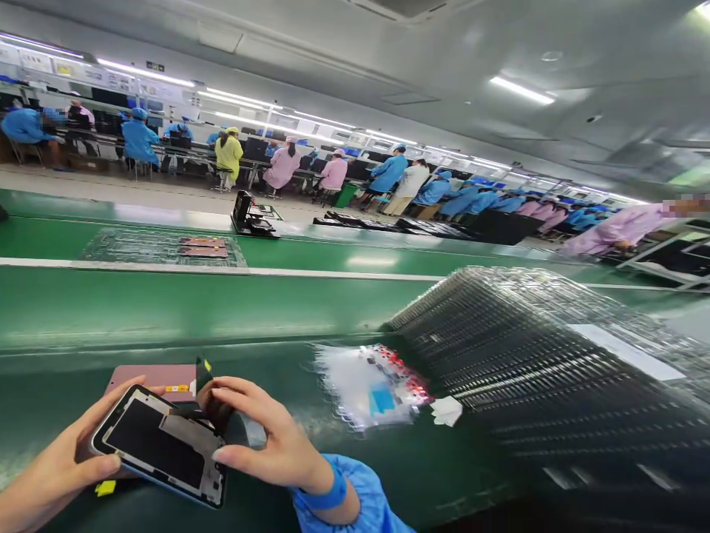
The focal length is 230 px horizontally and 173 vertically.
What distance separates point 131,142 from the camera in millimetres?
2218

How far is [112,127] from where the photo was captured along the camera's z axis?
236.4 cm

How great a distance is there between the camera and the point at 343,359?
52.8cm

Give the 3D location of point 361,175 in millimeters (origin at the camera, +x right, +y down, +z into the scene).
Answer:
(115, -2621, 5583)

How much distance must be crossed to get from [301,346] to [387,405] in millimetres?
195

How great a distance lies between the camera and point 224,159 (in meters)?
3.112

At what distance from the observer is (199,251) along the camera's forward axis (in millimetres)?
660

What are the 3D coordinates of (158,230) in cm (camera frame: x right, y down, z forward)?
(-69.1, -18.7, 67.3)

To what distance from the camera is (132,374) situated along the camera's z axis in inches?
10.61

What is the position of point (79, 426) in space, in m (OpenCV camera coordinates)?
(-0.239, 0.201, 0.132)

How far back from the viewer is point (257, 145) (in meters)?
3.789

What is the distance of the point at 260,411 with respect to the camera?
0.215 m

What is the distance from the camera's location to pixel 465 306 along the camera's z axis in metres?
0.625
